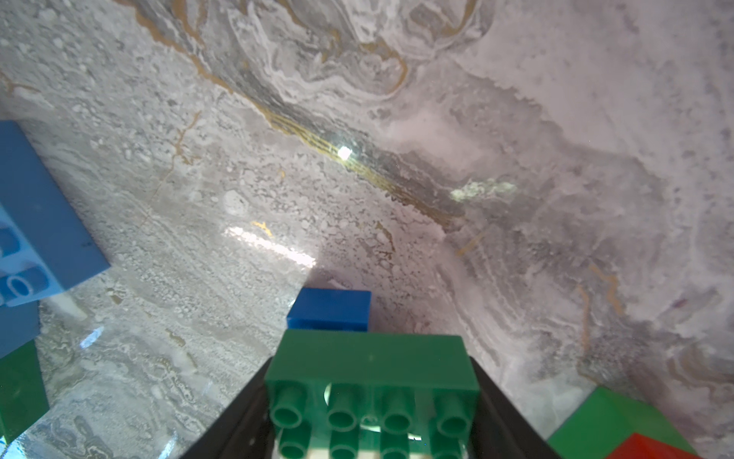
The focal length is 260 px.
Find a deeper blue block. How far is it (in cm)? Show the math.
Pixel: (325, 310)
Endpoints: (291, 308), (369, 310)
Apparent size = √((369 - 291)² + (310 - 308)²) = 78 px
Physical size ≈ 3.1 cm
Depth = focal length · physical size / apparent size = 260 · 3.1 / 78 = 10.3 cm
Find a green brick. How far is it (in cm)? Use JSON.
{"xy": [398, 384], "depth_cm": 7.1}
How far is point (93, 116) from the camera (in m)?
0.098
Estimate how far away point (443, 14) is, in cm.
7.9
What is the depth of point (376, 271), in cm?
11.1
